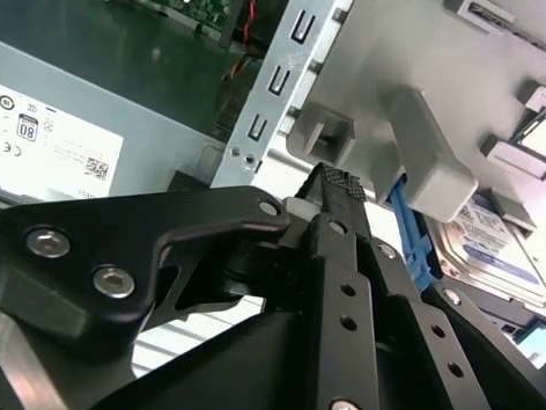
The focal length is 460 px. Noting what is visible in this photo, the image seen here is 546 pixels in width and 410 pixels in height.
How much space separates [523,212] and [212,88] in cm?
26.8

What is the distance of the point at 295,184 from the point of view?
1.312ft

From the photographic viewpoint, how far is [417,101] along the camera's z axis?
32.0 centimetres

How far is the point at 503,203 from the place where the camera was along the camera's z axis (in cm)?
36.0

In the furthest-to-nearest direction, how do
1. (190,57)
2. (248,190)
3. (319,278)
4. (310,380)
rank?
(190,57) > (248,190) > (319,278) > (310,380)

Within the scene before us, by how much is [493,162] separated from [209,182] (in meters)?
0.251

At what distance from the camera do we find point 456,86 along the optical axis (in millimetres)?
337

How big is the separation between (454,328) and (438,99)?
10.75 inches

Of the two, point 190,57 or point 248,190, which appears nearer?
point 248,190

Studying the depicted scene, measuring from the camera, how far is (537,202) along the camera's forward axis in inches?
14.82

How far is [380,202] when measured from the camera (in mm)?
349

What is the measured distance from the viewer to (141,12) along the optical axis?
12.12 inches

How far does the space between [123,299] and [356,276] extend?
50mm

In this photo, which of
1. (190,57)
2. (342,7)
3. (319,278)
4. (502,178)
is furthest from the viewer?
(502,178)

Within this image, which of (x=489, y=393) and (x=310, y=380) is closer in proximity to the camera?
(x=310, y=380)

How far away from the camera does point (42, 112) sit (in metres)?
0.215

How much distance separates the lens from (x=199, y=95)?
0.793 feet

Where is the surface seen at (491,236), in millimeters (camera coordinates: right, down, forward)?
(151, 22, 307)

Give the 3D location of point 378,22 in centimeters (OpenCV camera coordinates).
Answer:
(7.5, -12.8, 32.3)

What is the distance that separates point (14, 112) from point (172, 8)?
147 millimetres

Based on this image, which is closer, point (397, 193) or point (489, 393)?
point (489, 393)

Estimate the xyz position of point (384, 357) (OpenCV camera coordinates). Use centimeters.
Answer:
(2.2, 3.0, 8.9)

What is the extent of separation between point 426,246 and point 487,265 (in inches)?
1.68
